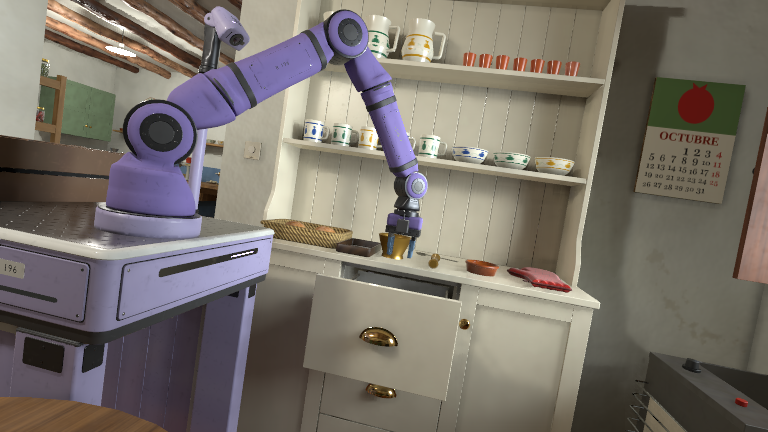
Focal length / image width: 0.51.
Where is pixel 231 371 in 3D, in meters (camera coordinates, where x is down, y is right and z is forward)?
(0.441, -0.432, 1.133)

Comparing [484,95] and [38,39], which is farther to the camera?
[38,39]

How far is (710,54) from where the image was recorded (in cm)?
148.9

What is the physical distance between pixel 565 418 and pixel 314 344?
79.5cm

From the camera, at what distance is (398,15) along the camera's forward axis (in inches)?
65.95

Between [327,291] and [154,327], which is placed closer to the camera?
[327,291]

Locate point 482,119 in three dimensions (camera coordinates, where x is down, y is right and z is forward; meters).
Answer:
(-0.394, 0.402, 1.630)

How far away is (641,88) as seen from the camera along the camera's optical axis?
153.4cm

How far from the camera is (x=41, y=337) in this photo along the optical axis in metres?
0.626

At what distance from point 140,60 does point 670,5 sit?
6077mm

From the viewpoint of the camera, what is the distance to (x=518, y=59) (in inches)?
58.58

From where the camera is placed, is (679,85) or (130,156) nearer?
(130,156)

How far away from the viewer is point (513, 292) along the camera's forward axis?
47.87 inches

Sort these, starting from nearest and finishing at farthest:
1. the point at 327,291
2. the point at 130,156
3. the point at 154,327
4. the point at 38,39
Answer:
the point at 130,156
the point at 327,291
the point at 154,327
the point at 38,39

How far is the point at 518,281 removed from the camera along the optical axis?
4.315 ft

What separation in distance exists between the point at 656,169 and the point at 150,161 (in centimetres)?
166.4

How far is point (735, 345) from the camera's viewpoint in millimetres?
1503

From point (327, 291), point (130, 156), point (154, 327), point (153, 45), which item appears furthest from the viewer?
point (153, 45)

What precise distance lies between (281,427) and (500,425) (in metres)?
0.738

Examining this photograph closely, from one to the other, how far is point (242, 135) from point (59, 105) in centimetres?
188.1

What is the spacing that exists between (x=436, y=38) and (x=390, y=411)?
4.686 feet

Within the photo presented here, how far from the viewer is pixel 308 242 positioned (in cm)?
140.2

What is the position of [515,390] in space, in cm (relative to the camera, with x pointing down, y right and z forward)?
(54.3, 40.9, 124.3)
